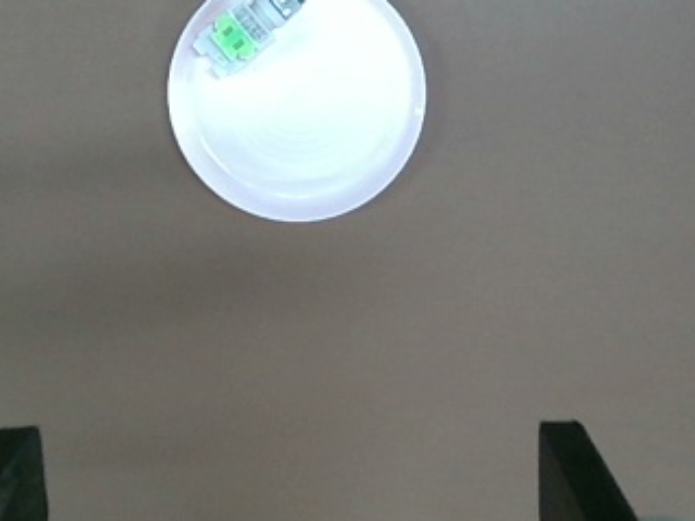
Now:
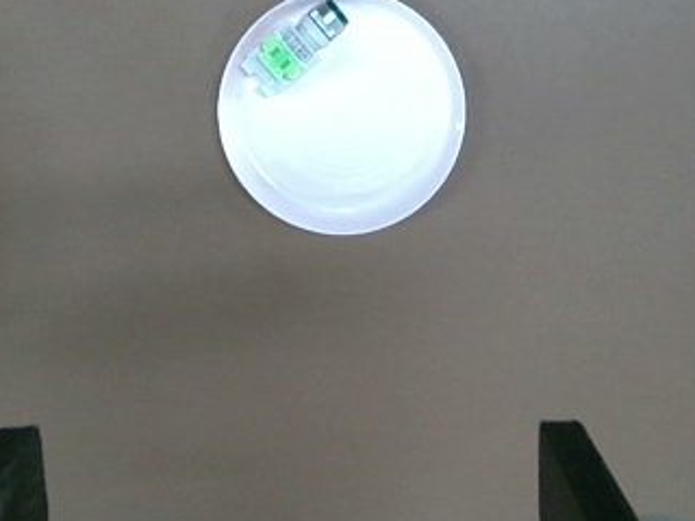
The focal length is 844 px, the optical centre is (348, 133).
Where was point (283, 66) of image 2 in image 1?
[236, 46]
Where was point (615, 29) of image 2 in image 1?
[579, 11]
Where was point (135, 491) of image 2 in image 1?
[82, 486]
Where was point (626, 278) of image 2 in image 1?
[587, 265]
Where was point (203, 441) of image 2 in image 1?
[153, 434]
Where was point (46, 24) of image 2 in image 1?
out of view
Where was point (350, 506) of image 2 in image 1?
[305, 498]
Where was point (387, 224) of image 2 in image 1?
[344, 211]
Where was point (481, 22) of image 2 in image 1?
[442, 2]
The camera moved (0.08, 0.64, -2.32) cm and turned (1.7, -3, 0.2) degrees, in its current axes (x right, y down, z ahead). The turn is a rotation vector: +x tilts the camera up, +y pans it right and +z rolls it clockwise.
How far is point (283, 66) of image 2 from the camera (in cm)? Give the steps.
In image 1: (236, 46)
Lens distortion: small
Without the rotation = (236, 46) rotated by (-1.7, 3, -0.2) degrees = (281, 72)
Parallax in y = 72 - 66 = 6 px, too small to triangulate
Depth: about 61.3 cm
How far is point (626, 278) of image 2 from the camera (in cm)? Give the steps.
In image 1: (587, 265)
Lens distortion: small
Without the rotation = (587, 265) rotated by (-1.7, 3, -0.2) degrees = (637, 292)
Parallax in y = 292 - 278 = 14 px
Pixels from centre = 292 - 133 = 159 px
Depth = (focal length * move down - pixels from centre * move ahead) / parallax = (844 * 0.64 - 159 * (-2.32)) / 14 = (540.16 - (-368.88)) / 14 = 909.04 / 14 = 64.9 cm
